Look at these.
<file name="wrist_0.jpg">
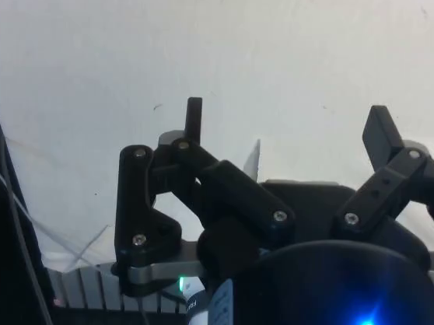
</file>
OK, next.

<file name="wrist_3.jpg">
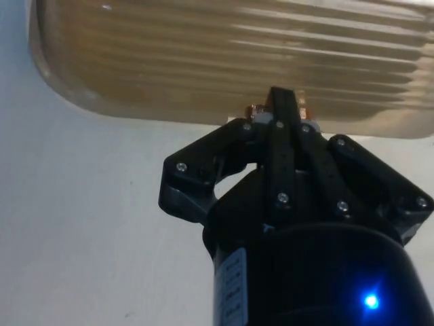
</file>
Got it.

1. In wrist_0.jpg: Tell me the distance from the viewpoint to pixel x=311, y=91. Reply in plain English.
About 62.6 centimetres.
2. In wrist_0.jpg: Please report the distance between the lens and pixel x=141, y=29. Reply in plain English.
Somewhere near 57.6 centimetres.
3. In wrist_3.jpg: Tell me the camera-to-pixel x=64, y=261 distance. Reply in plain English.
Depth: 56.9 centimetres.
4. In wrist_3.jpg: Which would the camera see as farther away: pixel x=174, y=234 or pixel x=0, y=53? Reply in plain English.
Pixel x=174, y=234 is farther.
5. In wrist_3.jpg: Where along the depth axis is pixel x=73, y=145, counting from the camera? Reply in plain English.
50.9 centimetres from the camera.
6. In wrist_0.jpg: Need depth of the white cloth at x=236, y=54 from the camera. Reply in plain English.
It's roughly 59.4 centimetres from the lens.
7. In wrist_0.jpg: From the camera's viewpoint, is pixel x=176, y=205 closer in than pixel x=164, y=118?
no
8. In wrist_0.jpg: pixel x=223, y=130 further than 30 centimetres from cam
yes
